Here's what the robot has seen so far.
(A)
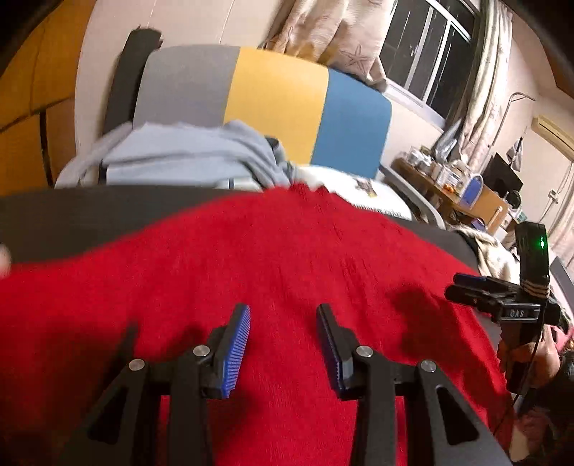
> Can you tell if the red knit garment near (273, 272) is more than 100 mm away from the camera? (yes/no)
Yes.
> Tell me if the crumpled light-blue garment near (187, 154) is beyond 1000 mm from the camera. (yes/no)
No.
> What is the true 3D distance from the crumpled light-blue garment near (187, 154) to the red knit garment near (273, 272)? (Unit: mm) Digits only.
467
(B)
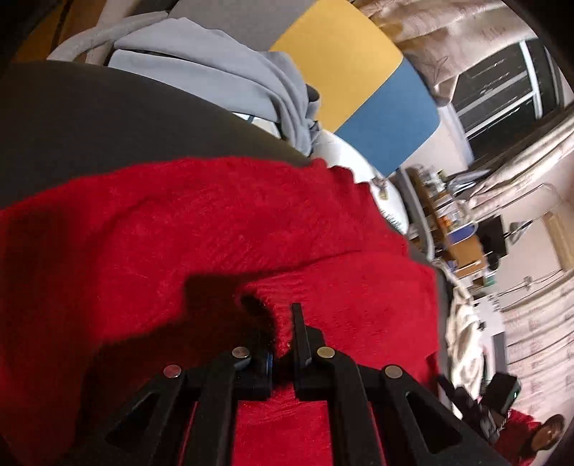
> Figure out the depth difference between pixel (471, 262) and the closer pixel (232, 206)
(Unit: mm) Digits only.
1481
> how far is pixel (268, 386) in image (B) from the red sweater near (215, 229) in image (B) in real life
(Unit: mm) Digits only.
110
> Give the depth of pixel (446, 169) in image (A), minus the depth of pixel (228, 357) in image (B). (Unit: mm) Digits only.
982
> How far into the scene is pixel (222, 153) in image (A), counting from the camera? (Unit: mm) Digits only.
561
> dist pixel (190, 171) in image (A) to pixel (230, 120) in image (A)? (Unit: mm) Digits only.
343
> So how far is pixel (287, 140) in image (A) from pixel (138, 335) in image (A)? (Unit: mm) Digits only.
837
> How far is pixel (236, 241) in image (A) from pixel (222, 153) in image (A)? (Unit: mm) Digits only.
422
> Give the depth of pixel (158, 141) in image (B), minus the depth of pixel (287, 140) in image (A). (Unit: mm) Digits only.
-645
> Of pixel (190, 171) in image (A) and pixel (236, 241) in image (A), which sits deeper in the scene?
pixel (190, 171) in image (A)
